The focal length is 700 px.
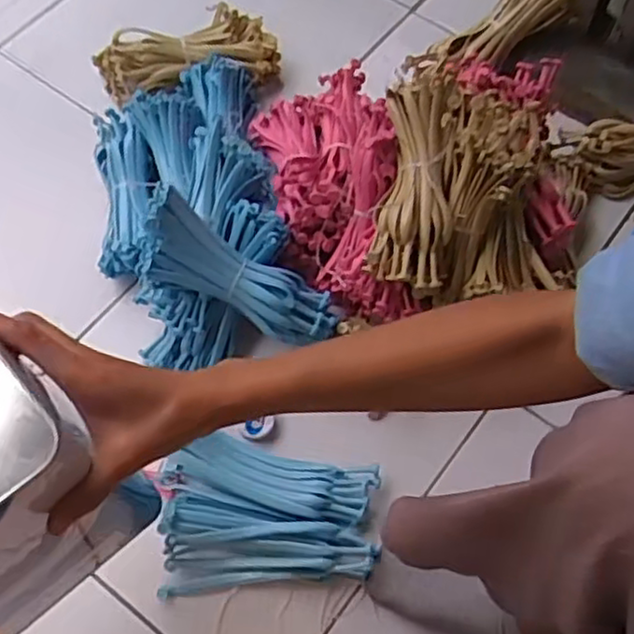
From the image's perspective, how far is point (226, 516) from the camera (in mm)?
664

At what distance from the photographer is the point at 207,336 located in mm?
721

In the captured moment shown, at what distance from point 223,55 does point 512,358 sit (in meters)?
0.615

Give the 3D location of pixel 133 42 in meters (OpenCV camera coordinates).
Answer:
(-0.218, -0.327, 0.875)

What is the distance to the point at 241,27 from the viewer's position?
88.9 cm

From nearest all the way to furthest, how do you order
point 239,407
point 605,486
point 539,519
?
point 605,486 → point 539,519 → point 239,407

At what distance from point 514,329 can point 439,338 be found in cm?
4.3

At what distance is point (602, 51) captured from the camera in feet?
2.781

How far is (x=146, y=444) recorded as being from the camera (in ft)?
1.266

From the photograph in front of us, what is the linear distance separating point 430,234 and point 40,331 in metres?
0.375

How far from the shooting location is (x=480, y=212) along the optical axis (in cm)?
65.6

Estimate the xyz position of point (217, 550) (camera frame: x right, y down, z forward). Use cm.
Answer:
(-9.5, 22.1, 65.8)

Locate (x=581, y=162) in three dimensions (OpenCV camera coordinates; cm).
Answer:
(30.0, -17.5, 79.6)

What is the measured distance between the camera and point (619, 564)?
0.307 m

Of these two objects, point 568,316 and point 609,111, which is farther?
point 609,111

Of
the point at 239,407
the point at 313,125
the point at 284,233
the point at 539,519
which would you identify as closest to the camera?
the point at 539,519

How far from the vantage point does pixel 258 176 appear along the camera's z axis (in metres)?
0.750

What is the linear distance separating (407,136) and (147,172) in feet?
0.997

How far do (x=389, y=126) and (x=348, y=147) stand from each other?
0.080 meters

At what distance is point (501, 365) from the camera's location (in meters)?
0.390

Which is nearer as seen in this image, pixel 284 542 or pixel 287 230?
pixel 284 542

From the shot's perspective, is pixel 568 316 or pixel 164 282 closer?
pixel 568 316

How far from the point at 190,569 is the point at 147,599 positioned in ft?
0.154
